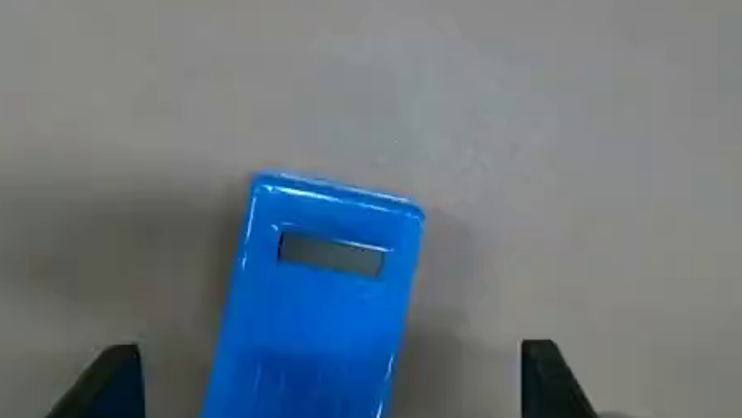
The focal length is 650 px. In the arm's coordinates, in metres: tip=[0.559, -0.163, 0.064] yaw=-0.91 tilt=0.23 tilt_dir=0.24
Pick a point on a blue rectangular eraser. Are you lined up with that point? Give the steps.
Blue rectangular eraser: at (313, 343)
Going straight down, the gripper lands at: (334, 322)
Error right in the picture ≈ -0.006 m
Error up in the picture ≈ -0.006 m
Picture right, in the arm's axes = (cos(yaw), sin(yaw)) = (cos(-0.91), sin(-0.91)) = (0.614, -0.790)
Picture up, in the arm's axes = (-sin(yaw), cos(yaw)) = (0.790, 0.614)
Move = error right · picture right + error up · picture up = -0.006 · (0.614, -0.790) + (-0.006) · (0.790, 0.614) = (-0.008, 0.001) m
Target = tip + move = (0.559, -0.163) + (-0.008, 0.001) = (0.551, -0.162) m
Length of the move = √((-0.008)² + 0.001²) = 0.008 m
Lined up (within 0.02 m)? 0.008 < 0.02, so yes
